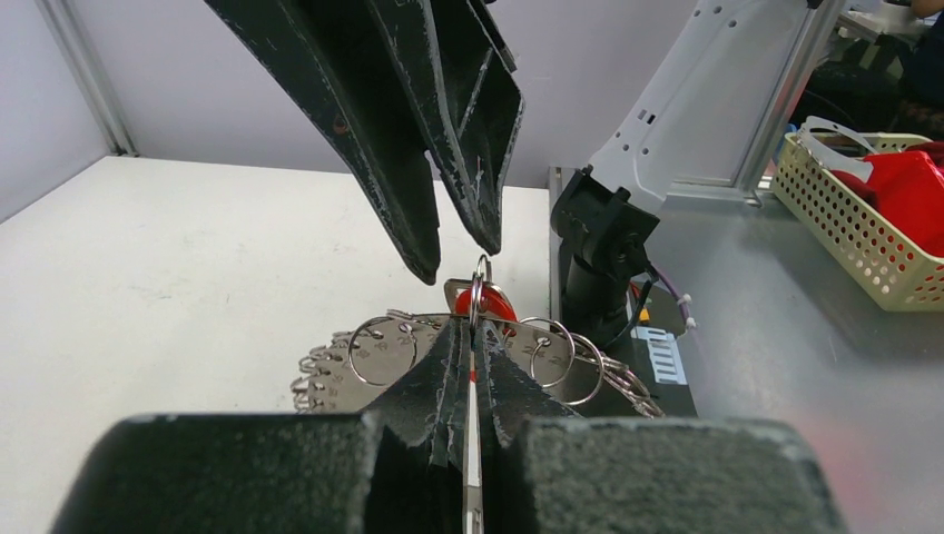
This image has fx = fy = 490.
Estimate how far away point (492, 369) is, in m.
0.101
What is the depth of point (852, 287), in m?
0.561
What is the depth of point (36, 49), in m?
0.650
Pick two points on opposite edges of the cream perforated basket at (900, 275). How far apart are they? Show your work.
True size ≈ 7.2 cm
Opposite edges: (835, 257), (875, 211)
Size in the image = √((875 - 835)² + (257 - 211)²) = 61 px
